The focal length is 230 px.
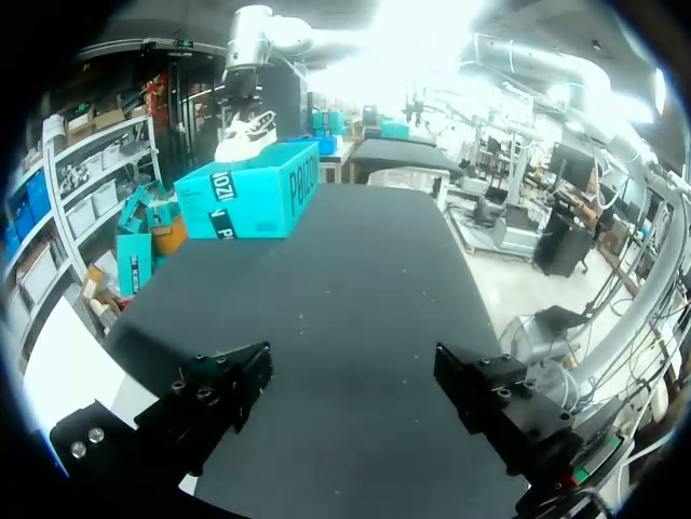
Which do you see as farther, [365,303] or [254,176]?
[254,176]

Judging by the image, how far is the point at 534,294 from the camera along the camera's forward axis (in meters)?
1.38

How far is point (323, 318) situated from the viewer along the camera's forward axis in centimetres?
31.6

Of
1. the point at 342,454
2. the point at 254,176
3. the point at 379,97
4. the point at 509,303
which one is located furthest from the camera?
the point at 379,97

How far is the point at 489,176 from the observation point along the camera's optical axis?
10.135 ft

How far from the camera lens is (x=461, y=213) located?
2246 mm

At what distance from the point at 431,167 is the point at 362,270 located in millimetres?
1115

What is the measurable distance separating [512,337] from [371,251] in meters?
0.89

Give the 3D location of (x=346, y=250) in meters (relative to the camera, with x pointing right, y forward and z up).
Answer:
(-0.012, 0.450, 0.032)

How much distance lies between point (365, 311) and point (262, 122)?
1.616 feet

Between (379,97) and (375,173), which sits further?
(379,97)

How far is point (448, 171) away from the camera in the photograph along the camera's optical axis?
1214 millimetres

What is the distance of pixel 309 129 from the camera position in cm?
163.6

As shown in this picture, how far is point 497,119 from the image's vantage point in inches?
47.64

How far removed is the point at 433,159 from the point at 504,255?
1.09 meters

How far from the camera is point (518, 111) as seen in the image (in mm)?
1060

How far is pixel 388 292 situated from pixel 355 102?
592.2 centimetres

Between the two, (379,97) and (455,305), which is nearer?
(455,305)

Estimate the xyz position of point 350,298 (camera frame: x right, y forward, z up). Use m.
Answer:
(-0.002, 0.348, -0.049)

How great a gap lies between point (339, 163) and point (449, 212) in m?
1.52

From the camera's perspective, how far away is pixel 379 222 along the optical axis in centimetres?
55.2

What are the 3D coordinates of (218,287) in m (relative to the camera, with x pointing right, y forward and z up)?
(-0.238, 0.357, -0.037)

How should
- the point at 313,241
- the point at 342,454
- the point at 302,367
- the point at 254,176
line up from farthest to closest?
the point at 313,241 → the point at 254,176 → the point at 302,367 → the point at 342,454
